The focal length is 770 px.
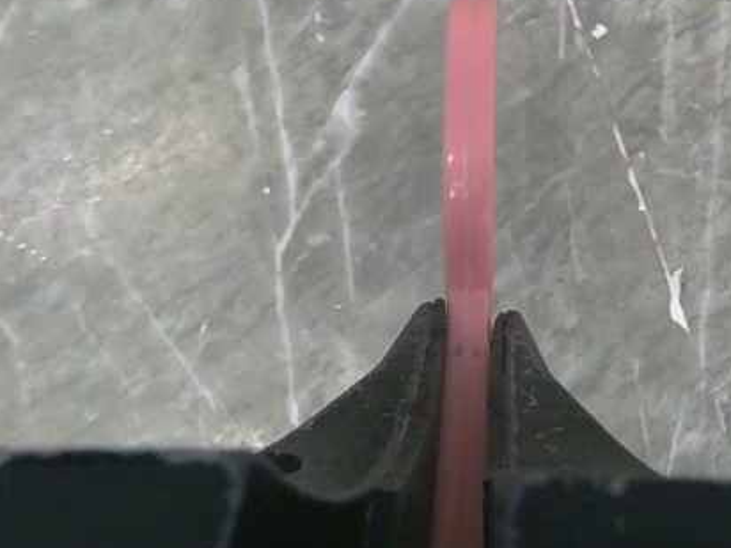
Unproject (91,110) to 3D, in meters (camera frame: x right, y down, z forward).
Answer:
(-0.105, -0.065, 0.322)

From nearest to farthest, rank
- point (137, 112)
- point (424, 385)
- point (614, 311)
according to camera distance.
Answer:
point (424, 385) → point (137, 112) → point (614, 311)

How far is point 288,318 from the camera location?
13.44 inches

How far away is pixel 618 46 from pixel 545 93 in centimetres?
4.2

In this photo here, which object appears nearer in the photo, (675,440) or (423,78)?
(423,78)

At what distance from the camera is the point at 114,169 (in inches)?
12.85

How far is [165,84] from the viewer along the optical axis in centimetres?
32.3

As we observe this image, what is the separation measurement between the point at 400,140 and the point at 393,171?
13 mm

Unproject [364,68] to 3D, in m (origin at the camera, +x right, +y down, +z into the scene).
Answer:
(0.001, -0.088, 0.328)

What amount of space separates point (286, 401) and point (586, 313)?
0.465 ft

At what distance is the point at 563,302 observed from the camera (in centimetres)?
35.2

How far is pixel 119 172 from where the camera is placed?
1.072ft

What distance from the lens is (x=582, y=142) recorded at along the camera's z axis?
0.34 meters

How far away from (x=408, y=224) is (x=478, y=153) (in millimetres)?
198

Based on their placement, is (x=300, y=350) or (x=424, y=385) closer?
(x=424, y=385)

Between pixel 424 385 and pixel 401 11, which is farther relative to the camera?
pixel 401 11

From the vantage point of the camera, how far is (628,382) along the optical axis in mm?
361

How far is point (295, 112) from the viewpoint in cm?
32.9

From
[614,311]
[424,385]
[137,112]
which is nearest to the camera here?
[424,385]

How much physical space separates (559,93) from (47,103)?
0.21 meters

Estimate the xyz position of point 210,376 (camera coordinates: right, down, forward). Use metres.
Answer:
(-0.063, 0.043, 0.342)

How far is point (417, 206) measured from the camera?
1.113 ft

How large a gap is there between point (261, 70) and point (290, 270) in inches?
3.32
